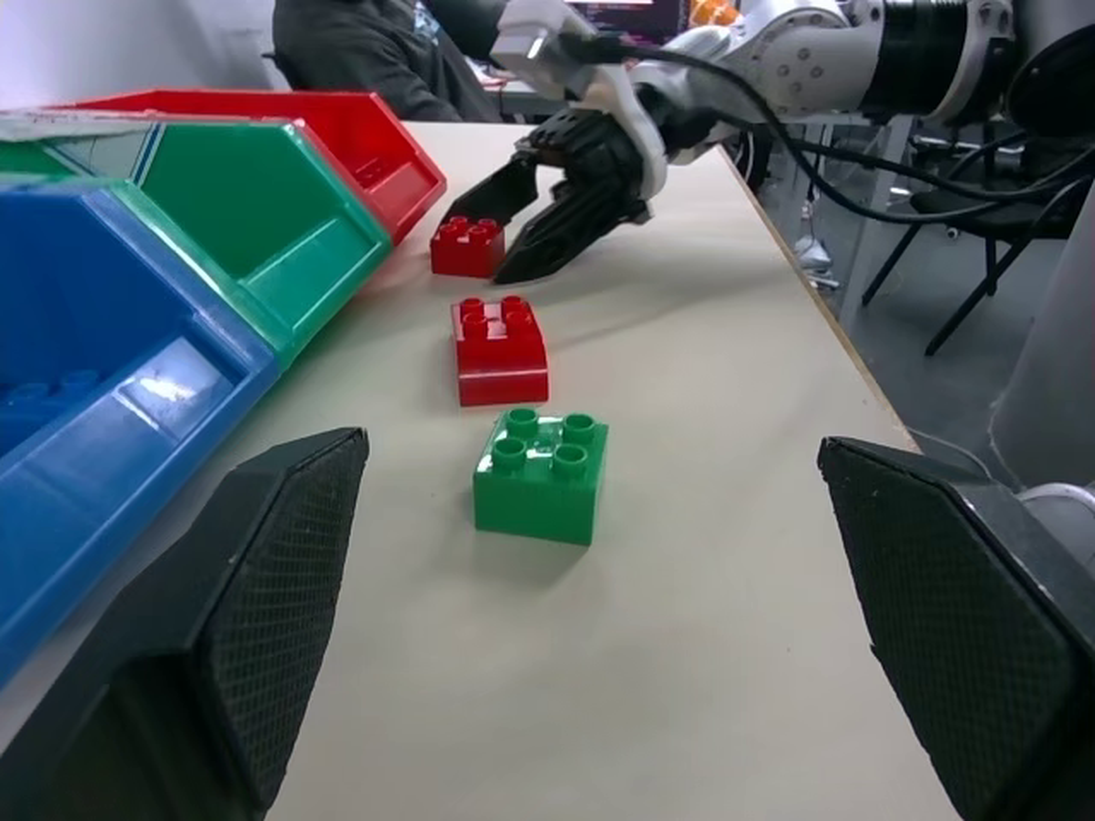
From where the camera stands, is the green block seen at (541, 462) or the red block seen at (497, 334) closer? That's the green block.
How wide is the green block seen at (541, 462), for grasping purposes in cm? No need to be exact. roughly 3 cm
